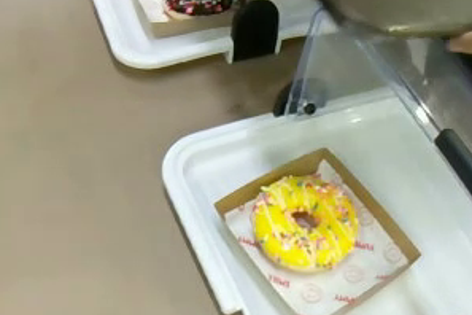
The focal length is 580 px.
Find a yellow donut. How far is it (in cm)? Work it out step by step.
Location: (302, 215)
Endpoints: (253, 224), (358, 224)
Size in pixels = 358 - 253 = 105 px
Physical size: about 9.6 cm
Distance = focal length * physical size / size in pixels = 580 * 9.6 / 105 = 53.0 cm
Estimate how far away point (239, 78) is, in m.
0.616
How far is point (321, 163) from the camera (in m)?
0.547
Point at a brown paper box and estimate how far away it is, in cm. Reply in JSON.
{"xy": [302, 166], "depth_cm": 53.7}
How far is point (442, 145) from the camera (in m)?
0.361
